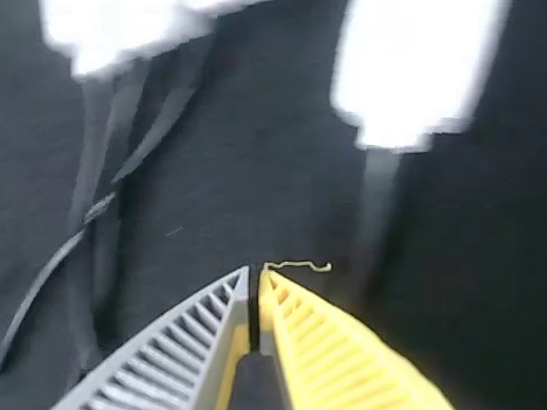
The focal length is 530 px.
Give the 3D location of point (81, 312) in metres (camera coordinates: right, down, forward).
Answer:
(-0.063, 0.035, 0.175)

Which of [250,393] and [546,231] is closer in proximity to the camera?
[546,231]

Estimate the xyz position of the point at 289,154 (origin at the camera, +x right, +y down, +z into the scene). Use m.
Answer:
(0.005, -0.015, 0.158)

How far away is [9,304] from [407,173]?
0.14 m

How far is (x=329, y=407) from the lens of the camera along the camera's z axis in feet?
0.29

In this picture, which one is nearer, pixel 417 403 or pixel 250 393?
pixel 417 403

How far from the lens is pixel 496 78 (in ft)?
0.46

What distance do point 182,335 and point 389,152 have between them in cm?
7.8

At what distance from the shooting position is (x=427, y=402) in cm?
8.5

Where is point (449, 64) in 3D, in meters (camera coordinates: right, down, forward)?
(0.043, -0.034, 0.129)

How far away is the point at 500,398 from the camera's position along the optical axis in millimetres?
131

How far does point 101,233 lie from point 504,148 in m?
0.12

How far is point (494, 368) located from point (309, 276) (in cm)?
5.3

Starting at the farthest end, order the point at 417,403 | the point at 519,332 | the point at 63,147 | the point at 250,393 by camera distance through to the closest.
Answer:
the point at 63,147, the point at 250,393, the point at 519,332, the point at 417,403

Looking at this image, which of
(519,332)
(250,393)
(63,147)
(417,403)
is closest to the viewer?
(417,403)

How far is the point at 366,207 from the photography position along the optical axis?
0.486ft

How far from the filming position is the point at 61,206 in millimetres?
184

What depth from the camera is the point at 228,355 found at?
0.11m

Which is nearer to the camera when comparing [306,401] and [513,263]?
[306,401]

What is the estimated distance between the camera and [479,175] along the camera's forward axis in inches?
5.49

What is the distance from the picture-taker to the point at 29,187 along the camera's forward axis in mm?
190

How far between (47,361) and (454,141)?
145 mm

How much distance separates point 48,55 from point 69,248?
2.85 inches
